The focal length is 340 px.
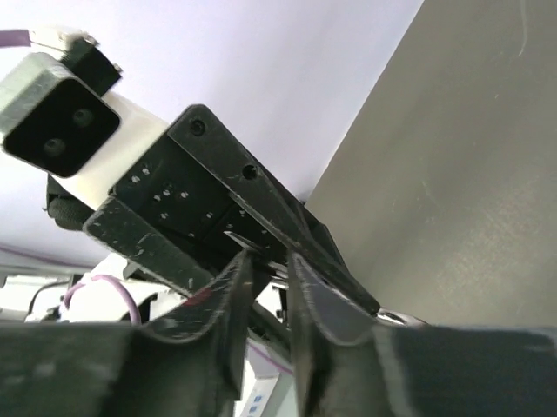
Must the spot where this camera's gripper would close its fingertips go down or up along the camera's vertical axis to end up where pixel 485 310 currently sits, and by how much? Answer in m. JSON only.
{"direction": "down", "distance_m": 0.105}

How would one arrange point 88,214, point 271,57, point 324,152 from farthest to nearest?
point 324,152 → point 271,57 → point 88,214

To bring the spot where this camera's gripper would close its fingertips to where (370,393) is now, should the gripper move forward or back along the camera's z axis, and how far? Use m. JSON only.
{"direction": "back", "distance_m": 0.114}

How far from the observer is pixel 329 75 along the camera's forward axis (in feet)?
2.23

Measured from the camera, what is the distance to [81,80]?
0.475 feet

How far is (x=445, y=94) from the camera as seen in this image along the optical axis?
53.1 cm

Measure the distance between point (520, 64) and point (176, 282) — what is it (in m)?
0.52

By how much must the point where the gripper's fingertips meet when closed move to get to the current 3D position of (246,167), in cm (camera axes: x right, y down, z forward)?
(-1.2, -4.2, 1.9)

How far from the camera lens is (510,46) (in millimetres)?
460

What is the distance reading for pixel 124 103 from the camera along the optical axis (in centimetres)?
16.9

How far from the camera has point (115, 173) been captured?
168 mm

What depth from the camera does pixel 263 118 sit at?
69.2cm

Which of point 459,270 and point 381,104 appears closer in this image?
point 459,270

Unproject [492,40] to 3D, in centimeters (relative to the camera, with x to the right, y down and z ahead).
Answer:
(30.6, -24.6, 48.3)

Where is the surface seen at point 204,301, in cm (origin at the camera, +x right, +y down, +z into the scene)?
(-1.9, 2.4, 9.0)

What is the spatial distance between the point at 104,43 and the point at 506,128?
0.60 meters

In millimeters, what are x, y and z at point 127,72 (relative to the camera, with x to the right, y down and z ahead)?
(-253, -233, 566)

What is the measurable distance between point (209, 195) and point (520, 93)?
46.4 centimetres

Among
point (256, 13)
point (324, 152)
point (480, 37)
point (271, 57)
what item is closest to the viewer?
point (480, 37)

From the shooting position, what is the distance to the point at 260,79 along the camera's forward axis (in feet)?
2.12

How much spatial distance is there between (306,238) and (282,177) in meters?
0.64

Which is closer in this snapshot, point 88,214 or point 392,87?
point 88,214

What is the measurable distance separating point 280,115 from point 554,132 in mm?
454

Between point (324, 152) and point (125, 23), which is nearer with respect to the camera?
point (125, 23)

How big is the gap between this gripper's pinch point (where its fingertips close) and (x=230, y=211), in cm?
3.6

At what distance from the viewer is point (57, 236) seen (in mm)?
708

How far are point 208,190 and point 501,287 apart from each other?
0.41m
